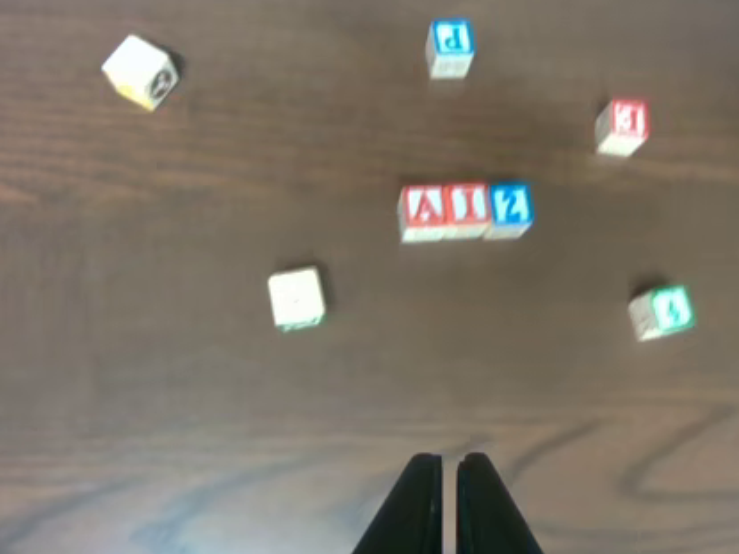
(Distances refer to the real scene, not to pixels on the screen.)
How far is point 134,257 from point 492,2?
346 mm

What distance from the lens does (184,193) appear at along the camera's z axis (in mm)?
417

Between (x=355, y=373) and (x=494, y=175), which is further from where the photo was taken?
(x=494, y=175)

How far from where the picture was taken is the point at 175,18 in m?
0.45

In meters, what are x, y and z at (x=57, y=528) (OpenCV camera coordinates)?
(-0.180, 0.146, 0.361)

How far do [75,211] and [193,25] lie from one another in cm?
16.3

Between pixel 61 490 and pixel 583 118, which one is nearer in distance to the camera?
pixel 61 490

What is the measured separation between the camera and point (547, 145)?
0.45 metres

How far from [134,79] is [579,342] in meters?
0.36

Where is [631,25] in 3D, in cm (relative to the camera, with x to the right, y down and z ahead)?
(23.1, -22.3, 48.4)

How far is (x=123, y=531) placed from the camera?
1.186ft

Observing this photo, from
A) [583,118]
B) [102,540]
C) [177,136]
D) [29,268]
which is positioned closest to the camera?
[102,540]

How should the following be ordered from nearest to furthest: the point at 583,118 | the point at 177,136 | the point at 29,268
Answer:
1. the point at 29,268
2. the point at 177,136
3. the point at 583,118

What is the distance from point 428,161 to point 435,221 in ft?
0.22

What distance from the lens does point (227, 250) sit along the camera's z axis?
409 millimetres

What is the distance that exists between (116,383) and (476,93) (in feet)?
1.08

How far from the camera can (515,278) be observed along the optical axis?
417 millimetres

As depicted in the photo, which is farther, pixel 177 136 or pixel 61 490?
pixel 177 136

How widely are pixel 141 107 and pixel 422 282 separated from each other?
0.23m

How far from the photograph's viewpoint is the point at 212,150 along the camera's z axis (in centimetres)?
42.7

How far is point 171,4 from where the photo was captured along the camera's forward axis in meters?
0.46

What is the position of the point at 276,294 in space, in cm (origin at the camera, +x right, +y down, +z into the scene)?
(-5.6, 1.1, 37.3)

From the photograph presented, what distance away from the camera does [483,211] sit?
0.40 m
